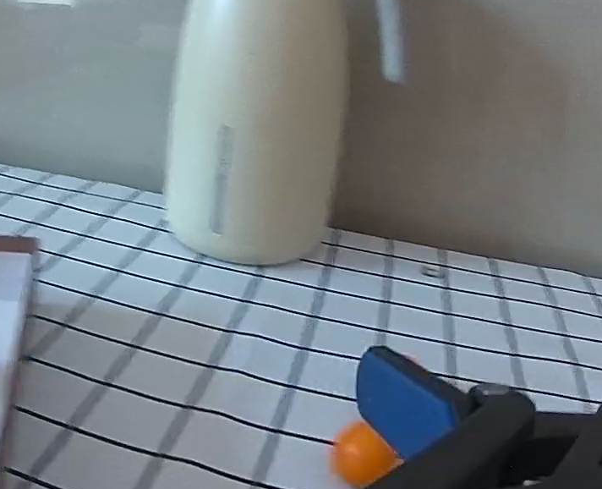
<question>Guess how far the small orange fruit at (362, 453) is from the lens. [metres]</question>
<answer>Approx. 0.279m</answer>
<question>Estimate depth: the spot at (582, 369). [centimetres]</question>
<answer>Approx. 40.8cm</answer>
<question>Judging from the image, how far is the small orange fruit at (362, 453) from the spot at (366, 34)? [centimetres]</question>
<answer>Approx. 37.0cm</answer>
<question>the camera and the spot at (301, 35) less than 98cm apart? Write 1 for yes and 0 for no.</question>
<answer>1</answer>
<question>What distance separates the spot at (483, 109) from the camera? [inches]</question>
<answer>Approx. 21.0in</answer>
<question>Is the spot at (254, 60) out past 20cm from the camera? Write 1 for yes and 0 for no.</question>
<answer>1</answer>
